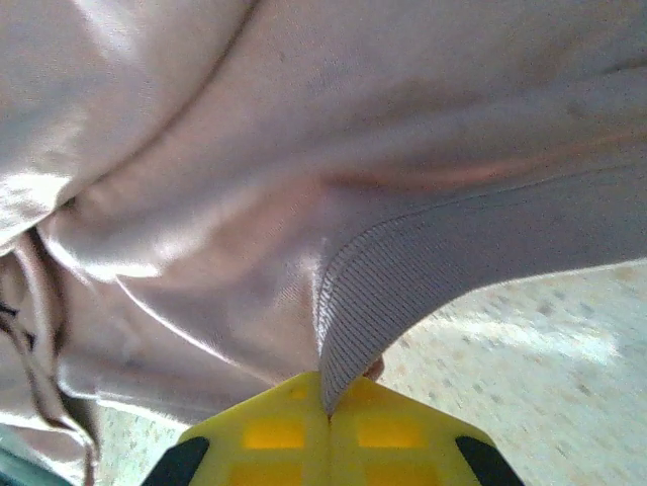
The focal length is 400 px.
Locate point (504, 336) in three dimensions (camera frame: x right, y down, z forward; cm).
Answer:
(5.5, 2.7, 12.0)

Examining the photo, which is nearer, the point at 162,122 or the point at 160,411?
the point at 162,122

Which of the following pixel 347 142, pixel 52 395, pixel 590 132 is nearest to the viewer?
pixel 590 132

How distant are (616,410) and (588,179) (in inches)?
2.66

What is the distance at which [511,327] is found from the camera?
0.388ft

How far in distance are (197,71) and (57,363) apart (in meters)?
0.202

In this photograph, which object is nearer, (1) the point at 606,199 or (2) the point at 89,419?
(1) the point at 606,199

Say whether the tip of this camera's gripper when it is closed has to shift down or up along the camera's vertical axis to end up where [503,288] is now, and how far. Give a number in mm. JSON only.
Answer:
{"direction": "up", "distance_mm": 23}

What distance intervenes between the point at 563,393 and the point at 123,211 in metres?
0.178

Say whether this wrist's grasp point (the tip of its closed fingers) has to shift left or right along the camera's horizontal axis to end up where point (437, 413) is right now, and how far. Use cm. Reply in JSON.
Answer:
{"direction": "right", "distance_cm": 1.9}

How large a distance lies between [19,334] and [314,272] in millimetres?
214

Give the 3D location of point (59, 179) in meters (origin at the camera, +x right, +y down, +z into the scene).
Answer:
(-0.110, -0.028, 0.163)

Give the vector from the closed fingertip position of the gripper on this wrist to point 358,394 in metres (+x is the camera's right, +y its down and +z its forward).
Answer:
(0.005, -0.005, -0.014)

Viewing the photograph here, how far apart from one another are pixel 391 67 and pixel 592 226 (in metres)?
0.067

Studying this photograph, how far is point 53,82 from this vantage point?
147 mm

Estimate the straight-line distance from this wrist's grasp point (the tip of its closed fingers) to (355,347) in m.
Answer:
0.012

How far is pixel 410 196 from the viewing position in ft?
0.383

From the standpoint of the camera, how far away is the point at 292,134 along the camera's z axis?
0.423ft

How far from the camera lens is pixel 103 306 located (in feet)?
0.681

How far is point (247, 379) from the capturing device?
175 mm

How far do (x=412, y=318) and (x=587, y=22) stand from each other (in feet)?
0.258

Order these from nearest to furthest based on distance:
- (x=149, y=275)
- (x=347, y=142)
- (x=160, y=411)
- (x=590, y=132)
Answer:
(x=590, y=132) < (x=347, y=142) < (x=149, y=275) < (x=160, y=411)

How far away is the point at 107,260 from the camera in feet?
0.572

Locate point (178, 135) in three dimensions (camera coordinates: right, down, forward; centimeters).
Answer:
(-5.5, -4.2, 14.9)

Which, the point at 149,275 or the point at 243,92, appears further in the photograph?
the point at 149,275

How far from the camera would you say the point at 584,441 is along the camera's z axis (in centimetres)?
12.0

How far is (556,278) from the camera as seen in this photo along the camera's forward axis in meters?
0.108
